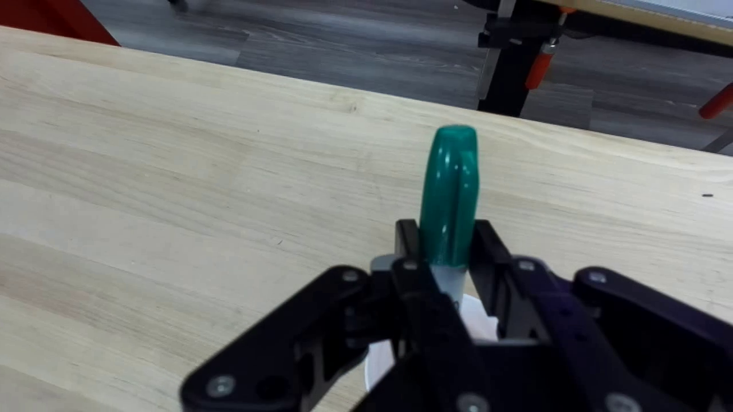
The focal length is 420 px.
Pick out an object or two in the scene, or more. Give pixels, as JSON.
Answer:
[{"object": "mug", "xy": [377, 363]}]

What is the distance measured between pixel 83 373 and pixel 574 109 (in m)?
1.376

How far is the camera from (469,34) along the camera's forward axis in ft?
4.726

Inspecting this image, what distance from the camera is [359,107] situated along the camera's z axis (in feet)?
1.128

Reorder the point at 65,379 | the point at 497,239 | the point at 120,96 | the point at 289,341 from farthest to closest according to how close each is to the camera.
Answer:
1. the point at 120,96
2. the point at 65,379
3. the point at 497,239
4. the point at 289,341

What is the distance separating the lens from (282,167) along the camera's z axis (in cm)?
33.0

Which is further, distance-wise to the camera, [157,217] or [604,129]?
[604,129]

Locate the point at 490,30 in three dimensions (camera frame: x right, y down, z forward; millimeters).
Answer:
(159, -230, 546)

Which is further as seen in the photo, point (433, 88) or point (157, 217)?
point (433, 88)

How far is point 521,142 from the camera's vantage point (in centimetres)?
31.7

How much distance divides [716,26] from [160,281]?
58.3 centimetres

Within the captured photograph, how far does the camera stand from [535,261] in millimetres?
130

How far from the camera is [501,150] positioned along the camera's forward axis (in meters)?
0.316

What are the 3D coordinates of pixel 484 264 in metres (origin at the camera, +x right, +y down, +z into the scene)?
(0.040, 0.020, 0.147)

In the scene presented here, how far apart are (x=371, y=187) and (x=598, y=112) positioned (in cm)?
123.2

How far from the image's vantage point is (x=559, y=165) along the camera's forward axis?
30.7 centimetres

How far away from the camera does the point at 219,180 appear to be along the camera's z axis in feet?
1.089

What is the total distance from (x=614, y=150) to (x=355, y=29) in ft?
4.405
